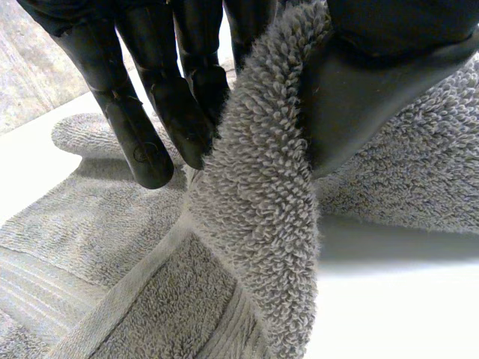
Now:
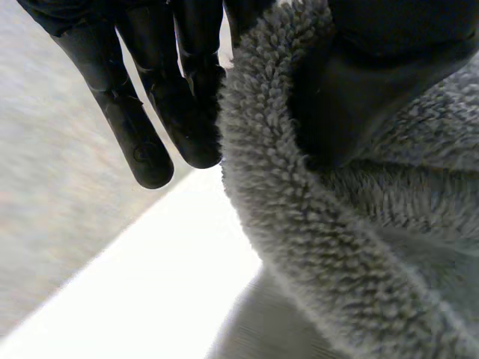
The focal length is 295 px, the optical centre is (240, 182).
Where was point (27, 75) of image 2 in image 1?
out of view
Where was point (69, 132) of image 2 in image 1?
out of view
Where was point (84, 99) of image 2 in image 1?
out of view
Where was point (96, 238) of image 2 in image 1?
out of view
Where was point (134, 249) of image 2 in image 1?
out of view
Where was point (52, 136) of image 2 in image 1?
out of view
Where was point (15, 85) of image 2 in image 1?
out of view
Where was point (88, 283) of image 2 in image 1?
out of view
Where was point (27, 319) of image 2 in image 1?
out of view
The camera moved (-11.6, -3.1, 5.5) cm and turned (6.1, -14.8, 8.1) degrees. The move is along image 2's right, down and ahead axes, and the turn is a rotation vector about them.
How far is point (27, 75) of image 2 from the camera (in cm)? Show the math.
Match in image 1: out of view, so can't triangulate
Depth: about 49.9 cm
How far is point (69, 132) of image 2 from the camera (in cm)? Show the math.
Match in image 1: out of view, so can't triangulate
Depth: about 54.1 cm
